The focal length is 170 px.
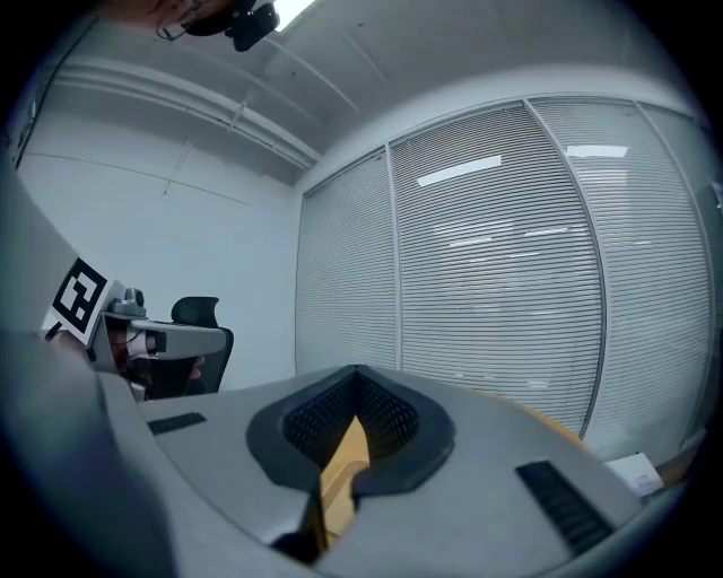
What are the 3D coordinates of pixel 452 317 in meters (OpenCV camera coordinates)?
(0.471, 0.165, 0.816)

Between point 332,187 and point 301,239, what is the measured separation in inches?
24.89

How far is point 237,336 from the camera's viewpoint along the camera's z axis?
1.317 meters

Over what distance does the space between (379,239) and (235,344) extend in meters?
1.524

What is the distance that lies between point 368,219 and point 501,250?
2.885ft

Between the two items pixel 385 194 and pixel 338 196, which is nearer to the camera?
pixel 385 194

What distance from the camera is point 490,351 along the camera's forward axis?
2.239 ft

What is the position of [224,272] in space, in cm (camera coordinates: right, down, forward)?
(-125.5, -12.3, 131.2)

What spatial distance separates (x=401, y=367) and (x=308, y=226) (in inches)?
60.97

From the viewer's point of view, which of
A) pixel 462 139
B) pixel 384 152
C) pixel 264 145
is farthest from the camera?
pixel 264 145

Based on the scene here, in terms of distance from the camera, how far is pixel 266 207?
1.698 meters

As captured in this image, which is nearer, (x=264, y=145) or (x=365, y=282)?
(x=365, y=282)

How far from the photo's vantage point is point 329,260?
143.4cm

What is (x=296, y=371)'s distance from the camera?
161.8cm

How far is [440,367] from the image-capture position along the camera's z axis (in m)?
0.822

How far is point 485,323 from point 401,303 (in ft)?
1.529

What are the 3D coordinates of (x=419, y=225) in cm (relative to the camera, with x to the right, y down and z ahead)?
(35.0, -36.7, 96.5)

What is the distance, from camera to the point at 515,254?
648 millimetres

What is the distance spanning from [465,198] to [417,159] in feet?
1.557

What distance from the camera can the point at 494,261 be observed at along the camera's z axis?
0.711 meters

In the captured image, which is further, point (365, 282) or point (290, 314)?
point (290, 314)

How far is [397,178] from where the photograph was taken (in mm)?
1086

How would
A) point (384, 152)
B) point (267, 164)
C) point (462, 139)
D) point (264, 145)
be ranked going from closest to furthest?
point (462, 139)
point (384, 152)
point (264, 145)
point (267, 164)
